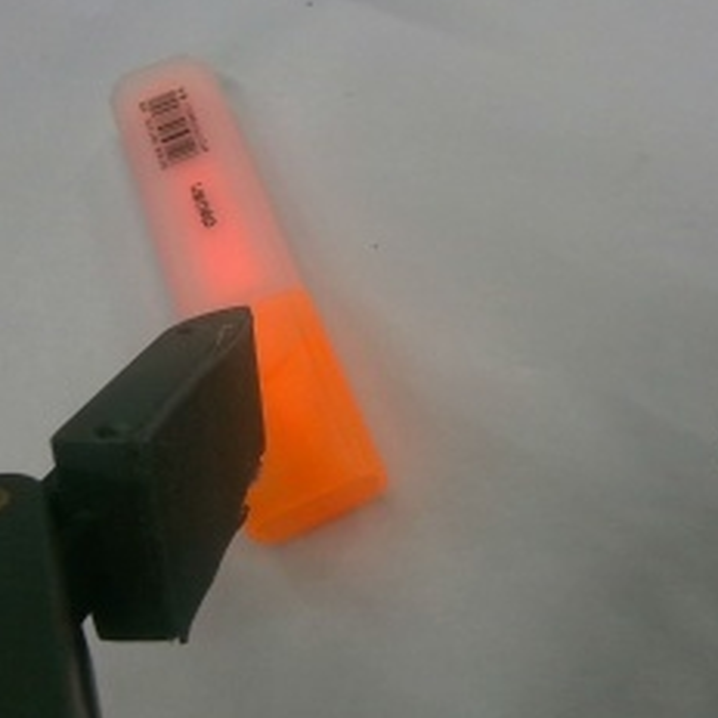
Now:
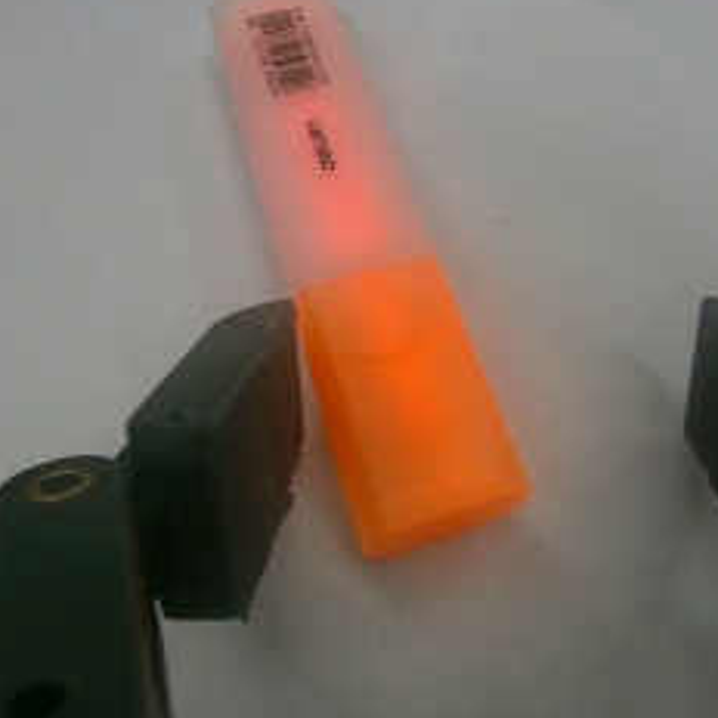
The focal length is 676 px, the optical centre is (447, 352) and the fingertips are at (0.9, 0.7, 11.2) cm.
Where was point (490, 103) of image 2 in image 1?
[362, 143]
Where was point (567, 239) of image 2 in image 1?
[433, 255]
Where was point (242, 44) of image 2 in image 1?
[136, 127]
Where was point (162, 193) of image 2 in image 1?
[86, 262]
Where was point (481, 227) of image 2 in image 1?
[355, 254]
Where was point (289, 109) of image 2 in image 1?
[176, 178]
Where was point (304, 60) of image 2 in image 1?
[187, 133]
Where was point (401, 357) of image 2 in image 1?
[274, 375]
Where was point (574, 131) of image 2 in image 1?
[437, 158]
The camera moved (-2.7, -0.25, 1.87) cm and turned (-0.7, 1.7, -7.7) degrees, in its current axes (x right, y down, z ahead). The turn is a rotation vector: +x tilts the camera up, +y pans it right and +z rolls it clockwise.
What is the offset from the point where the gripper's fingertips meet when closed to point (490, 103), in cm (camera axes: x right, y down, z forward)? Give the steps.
Match in image 1: (362, 143)
Lens distortion: small
Corrected for the turn = (362, 143) rotated by (0.7, -1.7, 7.7) degrees = (371, 122)
Disparity in x = 371 - 490 = -119 px
Pixels from centre = 371 - 447 = -76 px
Depth = (focal length * move right - pixels from centre * move ahead) / disparity = (676 * (-2.7) - (-76) * 1.87) / (-119) = (-1825.2 - (-142.12)) / (-119) = -1683.08 / (-119) = 14.1 cm
Right of the camera = (x - centre x) * depth / focal length = (490 - 447) * 14.1 / 676 = 0.9 cm
Down from the camera = (y - centre y) * depth / focal length = (103 - 352) * 14.1 / 676 = -5.2 cm
Offset = (right, down, depth) - fingertips = (0.9, -5.2, 14.1) - (0.9, 0.7, 11.2) = (0.0, -5.9, 2.9) cm
Between the fingers? no
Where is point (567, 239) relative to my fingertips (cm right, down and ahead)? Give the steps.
Match in image 1: (433, 255)
Lens distortion: small
Corrected for the turn = (433, 255) rotated by (0.7, -1.7, 7.7) degrees = (427, 244)
Disparity in x = 427 - 567 = -140 px
Pixels from centre = 427 - 447 = -20 px
Depth = (focal length * move right - pixels from centre * move ahead) / disparity = (676 * (-2.7) - (-20) * 1.87) / (-140) = (-1825.2 - (-37.4)) / (-140) = -1787.8 / (-140) = 12.8 cm
Right of the camera = (x - centre x) * depth / focal length = (567 - 447) * 12.8 / 676 = 2.3 cm
Down from the camera = (y - centre y) * depth / focal length = (239 - 352) * 12.8 / 676 = -2.1 cm
Offset = (right, down, depth) - fingertips = (2.3, -2.1, 12.8) - (0.9, 0.7, 11.2) = (1.4, -2.8, 1.6) cm
Between the fingers? no
